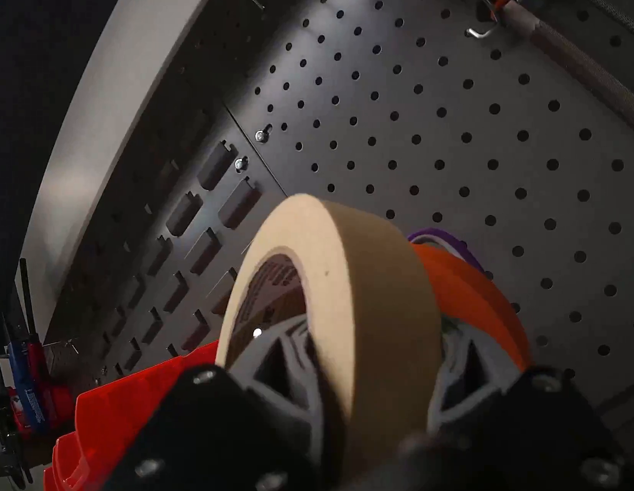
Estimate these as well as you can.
What's the distance to the surface at column 572, row 206 from the camera position? I need it in centimeters. In camera coordinates, the surface at column 572, row 206 has a depth of 19.2 centimeters.
What's the distance to the cream tape roll at column 366, row 279 from the camera position? I need it in centimeters. In camera coordinates, the cream tape roll at column 366, row 279 has a depth of 9.4 centimeters.
What's the distance to the dark pegboard at column 473, row 146 from the camera position? I need it in centimeters. In camera coordinates, the dark pegboard at column 473, row 146 has a depth of 22.4 centimeters.
What's the distance to the surface at column 490, row 400 from the camera position? I need it in centimeters. In camera coordinates, the surface at column 490, row 400 has a depth of 7.6 centimeters.
What's the distance to the surface at column 339, row 127 from the camera position? I need it in centimeters. In camera coordinates, the surface at column 339, row 127 has a depth of 28.6 centimeters.
What's the distance to the surface at column 399, row 434 from the camera position? I need it in centimeters. In camera coordinates, the surface at column 399, row 434 has a depth of 8.2 centimeters.
depth from camera for the surface at column 154, row 108
I need it in centimeters. From the lens, the surface at column 154, row 108 is about 44.2 centimeters away.
